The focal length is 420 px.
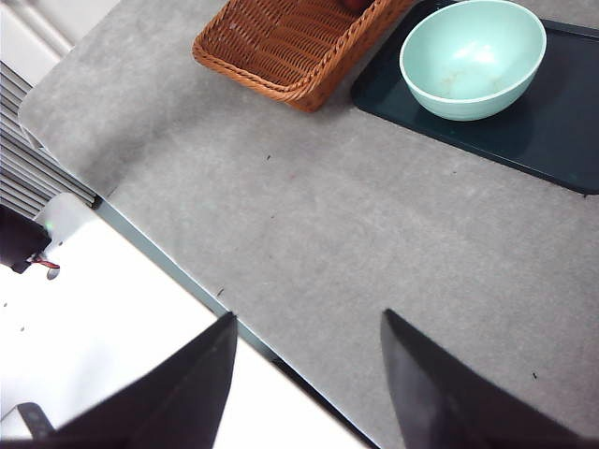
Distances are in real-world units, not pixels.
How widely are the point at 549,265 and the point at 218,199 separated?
0.319 metres

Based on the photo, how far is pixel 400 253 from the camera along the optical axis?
368mm

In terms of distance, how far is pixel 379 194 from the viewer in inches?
15.74

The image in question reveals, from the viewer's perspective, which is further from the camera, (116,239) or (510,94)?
(116,239)

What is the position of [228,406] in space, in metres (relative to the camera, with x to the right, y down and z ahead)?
(-0.066, 0.155, 0.357)

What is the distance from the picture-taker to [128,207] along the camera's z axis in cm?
50.0

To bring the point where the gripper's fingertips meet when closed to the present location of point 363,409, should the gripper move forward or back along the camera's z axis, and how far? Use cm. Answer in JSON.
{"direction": "forward", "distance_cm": 20.0}

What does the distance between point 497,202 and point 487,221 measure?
2.0cm

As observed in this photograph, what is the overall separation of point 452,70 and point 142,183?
14.55 inches

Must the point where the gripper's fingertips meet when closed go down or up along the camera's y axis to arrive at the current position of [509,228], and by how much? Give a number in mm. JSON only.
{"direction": "up", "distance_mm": 25}

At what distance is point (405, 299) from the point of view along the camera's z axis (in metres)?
0.348

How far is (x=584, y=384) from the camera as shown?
0.934 ft

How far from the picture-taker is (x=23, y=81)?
132.5cm

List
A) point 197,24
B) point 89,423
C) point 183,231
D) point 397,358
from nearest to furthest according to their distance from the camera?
1. point 89,423
2. point 397,358
3. point 183,231
4. point 197,24

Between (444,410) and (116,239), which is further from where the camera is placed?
(116,239)

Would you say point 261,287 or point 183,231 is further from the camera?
point 183,231

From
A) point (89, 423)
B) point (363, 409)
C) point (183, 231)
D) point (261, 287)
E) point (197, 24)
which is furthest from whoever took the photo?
point (197, 24)

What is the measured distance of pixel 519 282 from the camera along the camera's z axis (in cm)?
32.6

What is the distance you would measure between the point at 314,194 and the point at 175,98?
0.872 ft

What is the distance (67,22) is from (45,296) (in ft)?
3.646

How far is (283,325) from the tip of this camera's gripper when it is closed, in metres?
0.258

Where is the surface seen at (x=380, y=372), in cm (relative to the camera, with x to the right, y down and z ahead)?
(5.7, 11.7, 33.0)

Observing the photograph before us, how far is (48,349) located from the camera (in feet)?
1.450

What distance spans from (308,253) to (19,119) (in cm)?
55.8

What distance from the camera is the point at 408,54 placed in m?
0.394

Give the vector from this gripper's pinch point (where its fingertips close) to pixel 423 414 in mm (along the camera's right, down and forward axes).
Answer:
(23, 10, -35)

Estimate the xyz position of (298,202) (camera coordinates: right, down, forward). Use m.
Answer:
(-0.009, -0.021, 0.426)
